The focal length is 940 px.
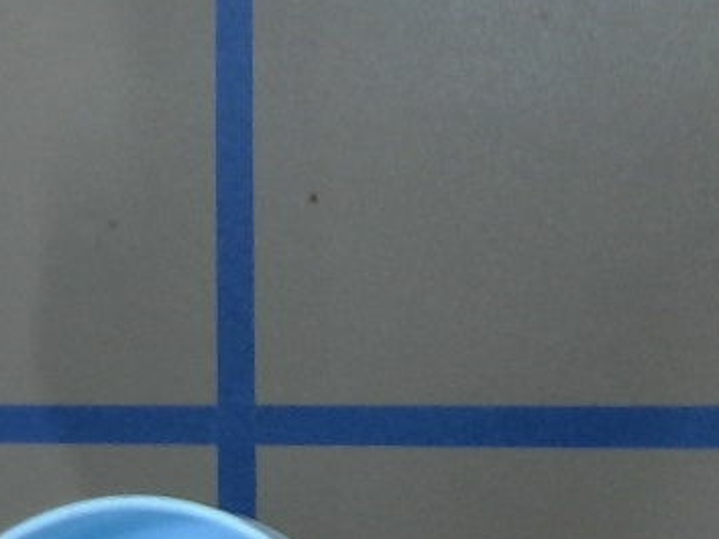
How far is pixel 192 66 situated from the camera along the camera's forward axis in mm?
245

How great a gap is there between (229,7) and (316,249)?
0.226ft

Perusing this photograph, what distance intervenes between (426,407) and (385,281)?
3.3 cm

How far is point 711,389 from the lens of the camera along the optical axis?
0.768 feet

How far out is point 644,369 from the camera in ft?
0.772

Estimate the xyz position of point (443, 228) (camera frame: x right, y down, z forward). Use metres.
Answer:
(0.021, -0.010, 0.239)

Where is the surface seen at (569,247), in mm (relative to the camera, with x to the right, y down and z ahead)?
(52, -6, 237)

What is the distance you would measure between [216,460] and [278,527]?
23 millimetres

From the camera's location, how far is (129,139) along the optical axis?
0.807 feet

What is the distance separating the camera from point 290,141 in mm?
243

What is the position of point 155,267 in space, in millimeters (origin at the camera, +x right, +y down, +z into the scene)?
(-54, 0, 245)

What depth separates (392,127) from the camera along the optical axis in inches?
9.49

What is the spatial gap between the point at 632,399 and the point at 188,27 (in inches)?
5.80

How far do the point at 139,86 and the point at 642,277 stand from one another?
0.452 ft

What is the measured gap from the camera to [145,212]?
0.245 meters

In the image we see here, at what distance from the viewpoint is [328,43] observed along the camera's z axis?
24.3cm

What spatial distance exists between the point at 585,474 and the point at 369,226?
0.261ft

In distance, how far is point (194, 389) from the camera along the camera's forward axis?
243 millimetres
